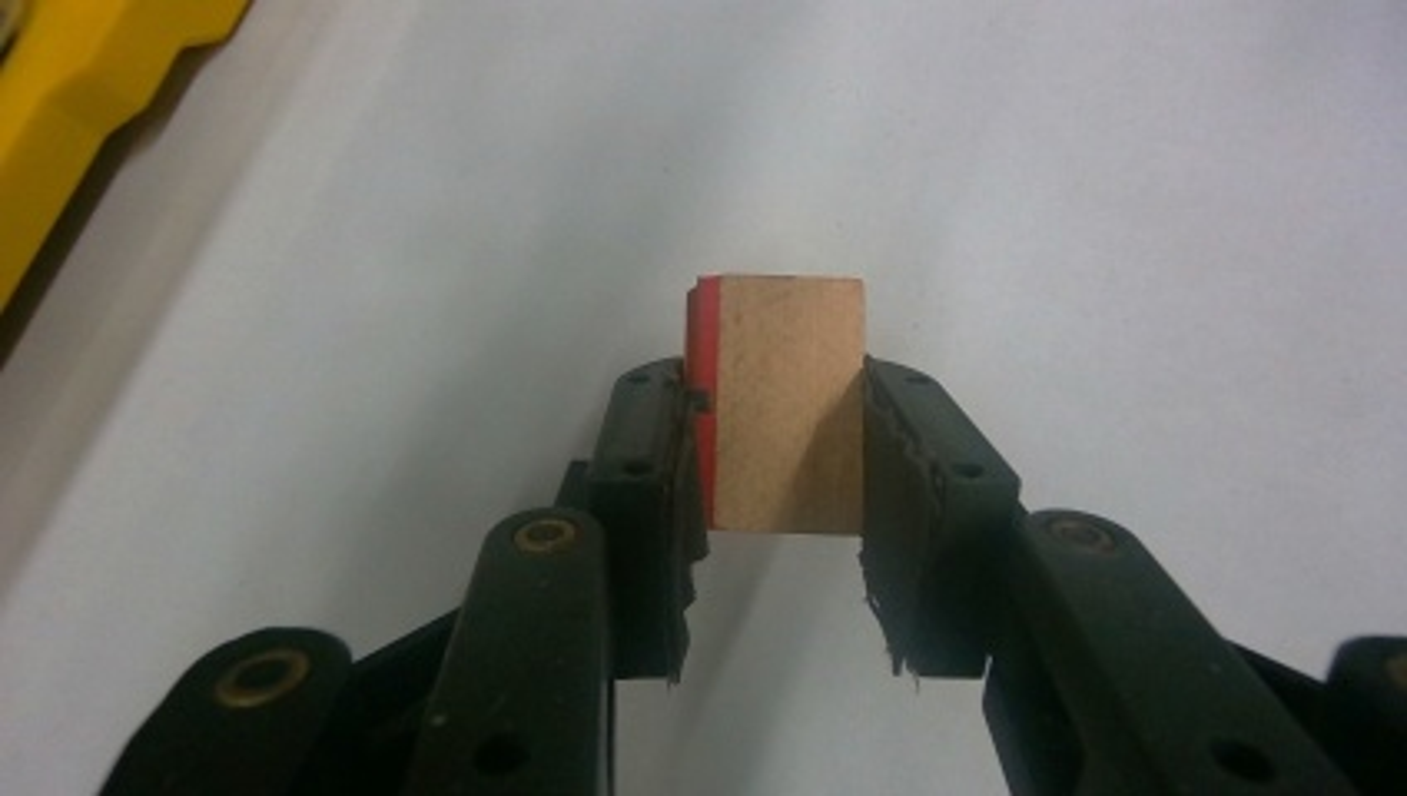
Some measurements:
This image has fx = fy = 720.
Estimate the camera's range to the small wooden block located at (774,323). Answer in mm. About 86 millimetres.
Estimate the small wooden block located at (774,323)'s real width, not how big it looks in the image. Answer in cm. About 1.8 centimetres.
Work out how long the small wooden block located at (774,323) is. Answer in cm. About 3.0 centimetres.
